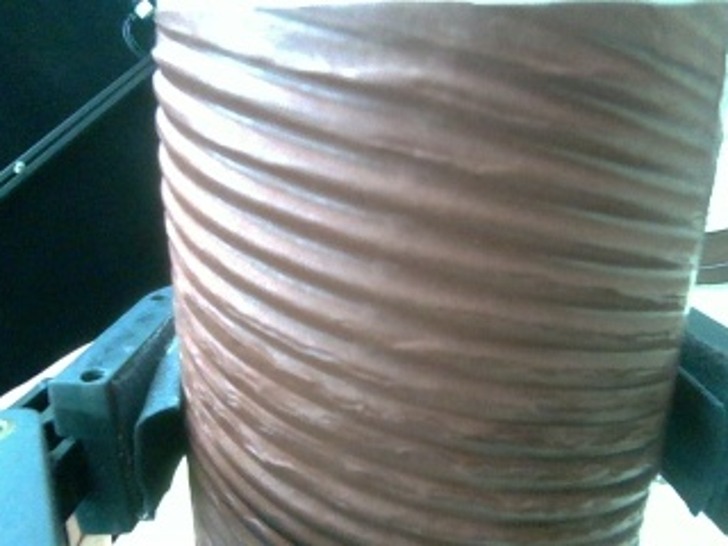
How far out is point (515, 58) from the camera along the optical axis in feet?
0.140

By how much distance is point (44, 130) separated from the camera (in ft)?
3.522

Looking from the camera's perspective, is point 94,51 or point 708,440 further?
point 94,51

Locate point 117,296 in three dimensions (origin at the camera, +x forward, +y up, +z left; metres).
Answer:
(1.164, -0.057, 0.587)

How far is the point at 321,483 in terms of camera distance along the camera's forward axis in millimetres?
55

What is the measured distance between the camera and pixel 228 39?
0.048 meters

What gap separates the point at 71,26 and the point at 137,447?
1.339m

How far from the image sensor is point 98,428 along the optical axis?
0.060 m

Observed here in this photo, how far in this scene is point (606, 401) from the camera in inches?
2.23

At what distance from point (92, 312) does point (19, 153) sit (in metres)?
0.377

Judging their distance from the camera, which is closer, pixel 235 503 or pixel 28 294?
pixel 235 503

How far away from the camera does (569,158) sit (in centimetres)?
4.7

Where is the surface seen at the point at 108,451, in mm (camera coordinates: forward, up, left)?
(61, -22, 32)

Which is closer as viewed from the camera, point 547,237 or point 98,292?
point 547,237

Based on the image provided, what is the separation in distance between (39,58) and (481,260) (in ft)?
4.355

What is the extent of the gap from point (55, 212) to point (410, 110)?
1.251m

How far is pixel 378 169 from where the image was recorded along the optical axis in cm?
4.6

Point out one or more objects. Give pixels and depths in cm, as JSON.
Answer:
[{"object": "brown paper cup", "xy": [433, 283], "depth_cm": 4.8}]
